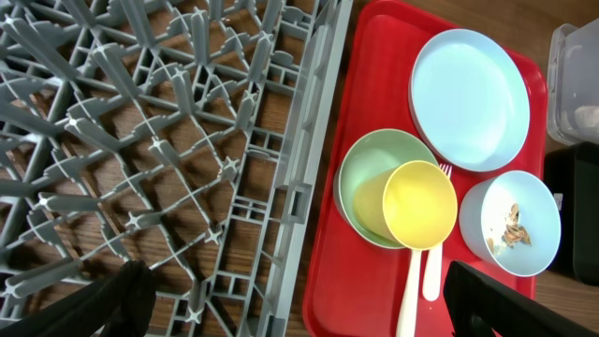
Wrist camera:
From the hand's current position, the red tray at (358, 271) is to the right.
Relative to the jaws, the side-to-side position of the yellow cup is 11.3 centimetres to the right.
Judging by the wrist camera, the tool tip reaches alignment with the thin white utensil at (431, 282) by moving down.
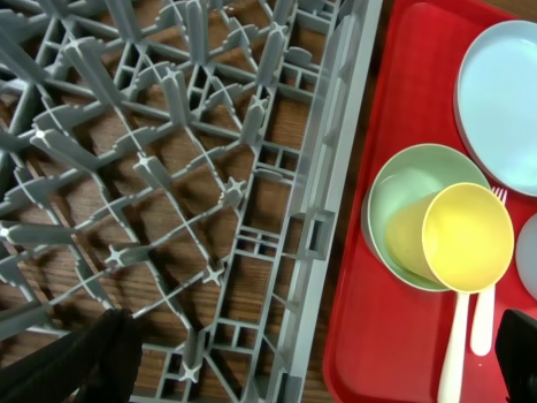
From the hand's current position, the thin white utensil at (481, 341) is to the right.
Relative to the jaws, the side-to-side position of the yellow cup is 11.3 centimetres to the right.
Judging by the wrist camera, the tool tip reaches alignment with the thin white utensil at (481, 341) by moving down.
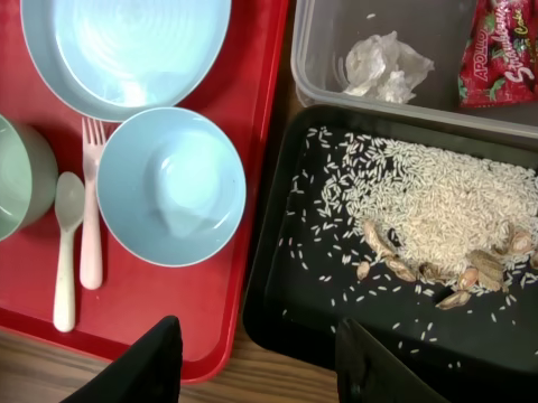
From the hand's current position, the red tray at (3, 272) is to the left.
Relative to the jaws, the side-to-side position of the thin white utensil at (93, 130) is 14.7 centimetres to the left.
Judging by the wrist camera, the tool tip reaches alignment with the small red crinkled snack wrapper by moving up.
